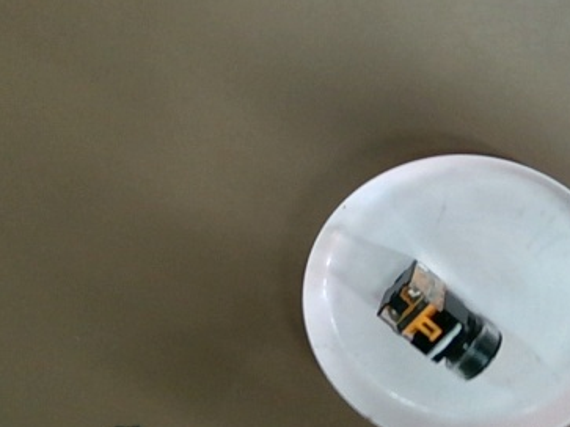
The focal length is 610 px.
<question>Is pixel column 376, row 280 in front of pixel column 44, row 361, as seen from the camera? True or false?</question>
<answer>true</answer>
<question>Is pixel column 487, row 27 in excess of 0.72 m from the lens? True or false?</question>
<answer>false</answer>
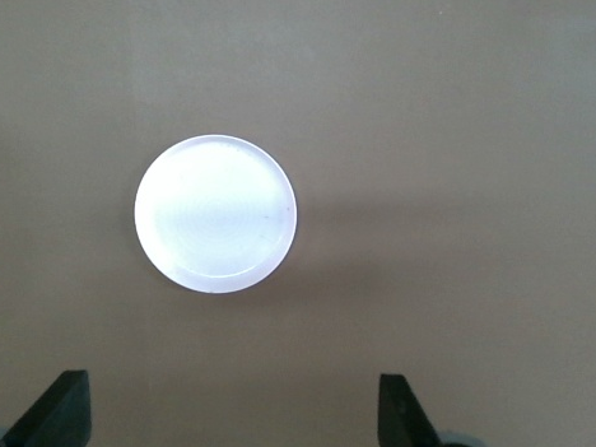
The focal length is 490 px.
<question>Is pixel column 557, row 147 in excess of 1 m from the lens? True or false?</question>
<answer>false</answer>
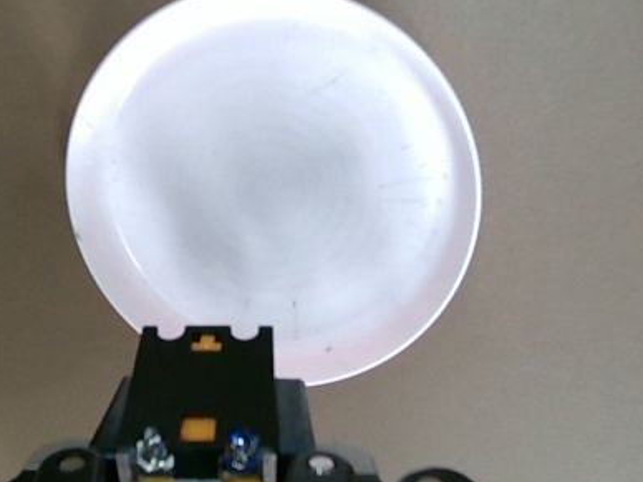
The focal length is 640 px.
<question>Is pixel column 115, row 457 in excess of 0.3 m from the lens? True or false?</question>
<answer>false</answer>
